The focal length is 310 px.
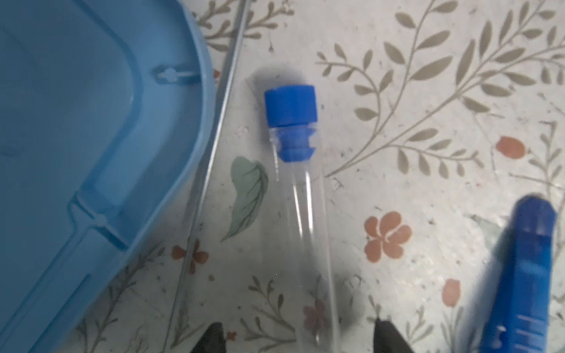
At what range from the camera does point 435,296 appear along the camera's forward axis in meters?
0.10

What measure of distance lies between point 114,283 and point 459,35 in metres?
0.14

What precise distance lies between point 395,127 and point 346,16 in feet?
0.12

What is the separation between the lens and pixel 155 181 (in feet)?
0.33

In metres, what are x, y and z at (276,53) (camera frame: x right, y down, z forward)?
(-0.002, -0.037, 0.098)

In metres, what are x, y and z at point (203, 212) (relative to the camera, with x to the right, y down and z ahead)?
(-0.027, 0.011, 0.109)

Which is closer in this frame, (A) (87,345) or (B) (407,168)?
(B) (407,168)

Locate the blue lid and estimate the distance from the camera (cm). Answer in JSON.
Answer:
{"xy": [2, 128], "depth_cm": 10.5}

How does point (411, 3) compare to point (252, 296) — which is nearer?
point (411, 3)

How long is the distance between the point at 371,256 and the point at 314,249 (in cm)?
2.0

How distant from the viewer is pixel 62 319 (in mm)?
113

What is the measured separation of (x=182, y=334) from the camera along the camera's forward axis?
4.60 inches

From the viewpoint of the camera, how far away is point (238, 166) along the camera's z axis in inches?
4.13

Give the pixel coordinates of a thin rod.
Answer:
(221, 103)

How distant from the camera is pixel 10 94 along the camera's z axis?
0.10 metres

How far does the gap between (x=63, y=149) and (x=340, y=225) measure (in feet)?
0.31

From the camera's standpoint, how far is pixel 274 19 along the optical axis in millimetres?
96

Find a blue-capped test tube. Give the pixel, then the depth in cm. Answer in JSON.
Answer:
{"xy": [298, 212], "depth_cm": 10.5}

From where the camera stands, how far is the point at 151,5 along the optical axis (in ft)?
0.30
